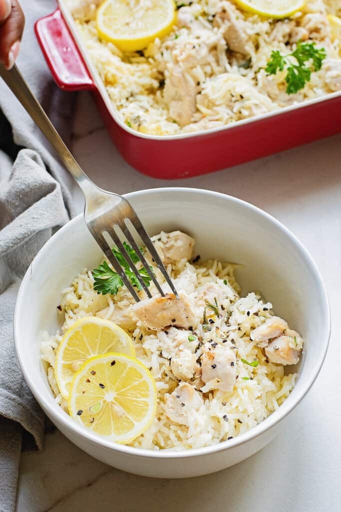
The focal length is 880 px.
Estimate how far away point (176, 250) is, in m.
0.504
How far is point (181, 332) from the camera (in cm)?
47.6
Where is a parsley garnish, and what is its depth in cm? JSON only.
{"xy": [297, 64], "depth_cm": 60.0}
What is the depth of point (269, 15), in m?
0.624
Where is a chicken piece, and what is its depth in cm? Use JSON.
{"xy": [167, 311], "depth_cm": 47.2}
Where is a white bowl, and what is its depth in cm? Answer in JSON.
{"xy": [215, 241], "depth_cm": 51.9}
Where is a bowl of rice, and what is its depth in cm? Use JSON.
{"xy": [195, 349], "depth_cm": 47.1}
